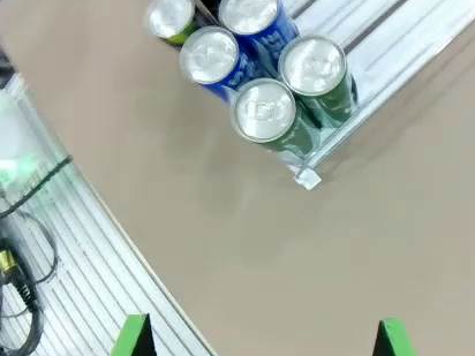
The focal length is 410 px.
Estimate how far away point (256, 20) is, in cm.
32.0
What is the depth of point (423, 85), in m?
0.410
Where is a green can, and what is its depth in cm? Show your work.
Location: (266, 116)
Edges: (249, 140), (298, 103)
Span in the image = sqrt((298 - 249)^2 + (140 - 103)^2) = 61 px
Real span ≈ 4.8 cm
Distance from the camera = focal length * real span / span in the image = 410 * 4.8 / 61 = 32.3 cm
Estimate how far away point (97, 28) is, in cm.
54.4
